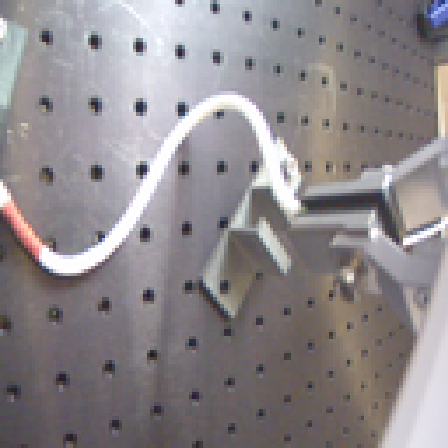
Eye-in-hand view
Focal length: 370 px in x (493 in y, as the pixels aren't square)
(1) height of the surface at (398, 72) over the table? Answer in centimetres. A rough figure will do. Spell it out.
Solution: Zero centimetres
